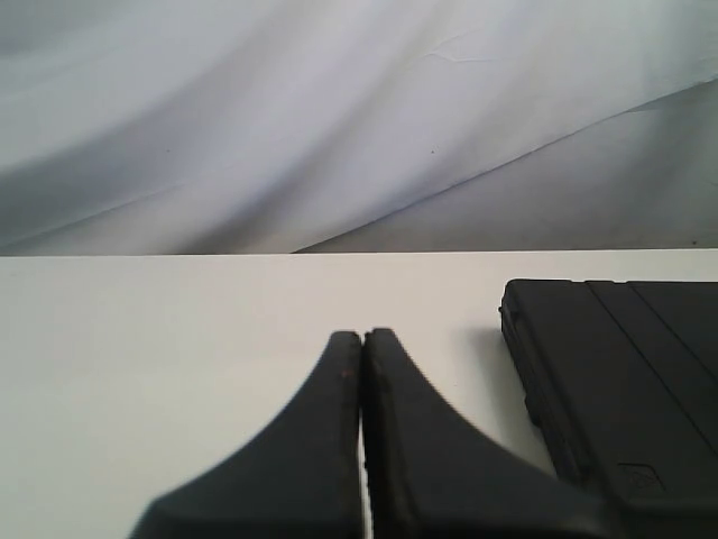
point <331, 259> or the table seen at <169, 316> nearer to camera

The table seen at <169, 316>

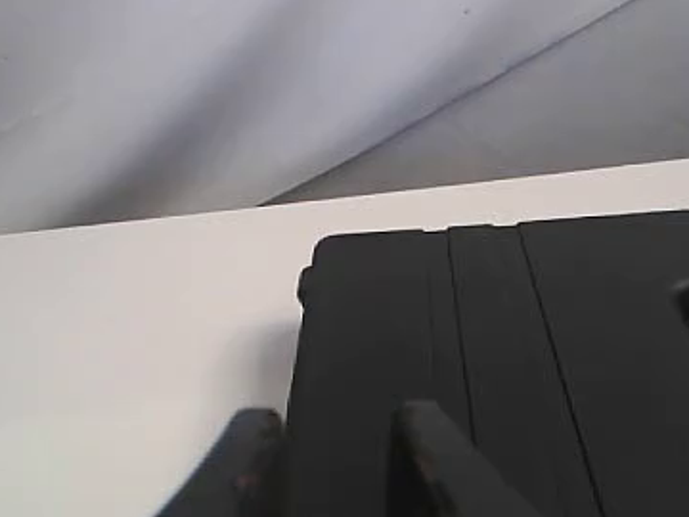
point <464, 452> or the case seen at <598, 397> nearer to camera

Point <464, 452>

